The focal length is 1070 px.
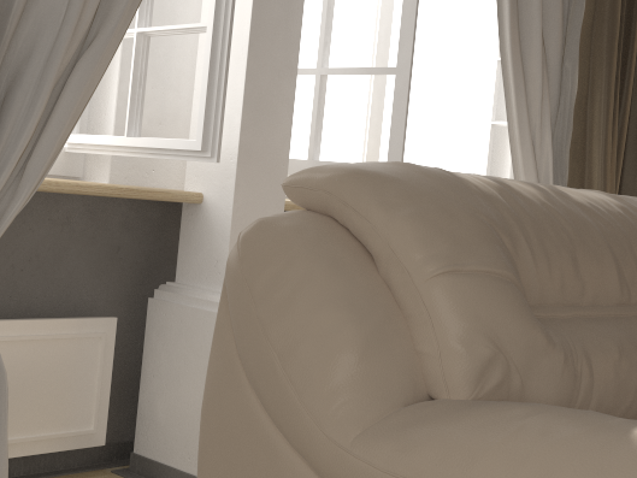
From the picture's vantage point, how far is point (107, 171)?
9.77 ft

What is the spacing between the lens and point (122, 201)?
3017mm

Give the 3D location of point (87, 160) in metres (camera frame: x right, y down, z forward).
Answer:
(-0.66, -0.22, 3.04)

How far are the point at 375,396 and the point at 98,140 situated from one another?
1.47 meters

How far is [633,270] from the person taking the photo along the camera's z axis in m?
2.12

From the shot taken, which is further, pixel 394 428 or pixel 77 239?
pixel 77 239

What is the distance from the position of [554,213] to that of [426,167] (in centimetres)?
28

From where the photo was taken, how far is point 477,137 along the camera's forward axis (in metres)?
4.55

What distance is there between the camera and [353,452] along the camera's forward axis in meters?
1.53

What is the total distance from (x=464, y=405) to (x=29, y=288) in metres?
1.60

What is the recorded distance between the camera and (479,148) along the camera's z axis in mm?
4553

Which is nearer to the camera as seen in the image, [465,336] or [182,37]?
[465,336]

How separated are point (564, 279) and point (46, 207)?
1.49 m

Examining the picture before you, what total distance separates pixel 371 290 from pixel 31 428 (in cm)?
139

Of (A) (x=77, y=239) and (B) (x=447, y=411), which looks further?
(A) (x=77, y=239)

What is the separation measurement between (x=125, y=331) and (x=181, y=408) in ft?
1.10

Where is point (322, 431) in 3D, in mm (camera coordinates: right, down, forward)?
(5, 282, 1577)

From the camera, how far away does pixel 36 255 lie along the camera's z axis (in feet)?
9.27

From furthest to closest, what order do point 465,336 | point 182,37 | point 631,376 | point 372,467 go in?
1. point 182,37
2. point 631,376
3. point 465,336
4. point 372,467

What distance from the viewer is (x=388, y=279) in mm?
1704

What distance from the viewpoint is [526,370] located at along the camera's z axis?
1675 mm

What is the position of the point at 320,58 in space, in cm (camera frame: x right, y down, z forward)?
(1, -55, 322)

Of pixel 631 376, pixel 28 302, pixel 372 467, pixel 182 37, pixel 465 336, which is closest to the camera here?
pixel 372 467
